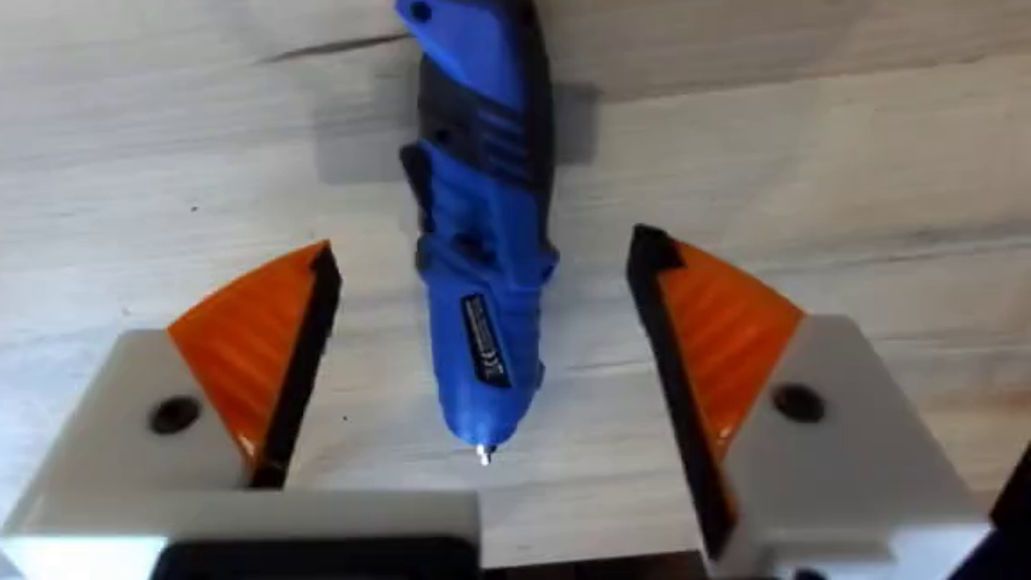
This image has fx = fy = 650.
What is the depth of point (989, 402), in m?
0.37
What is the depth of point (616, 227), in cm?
29.9
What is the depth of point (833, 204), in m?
0.30
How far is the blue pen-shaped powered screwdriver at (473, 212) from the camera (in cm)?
24.4
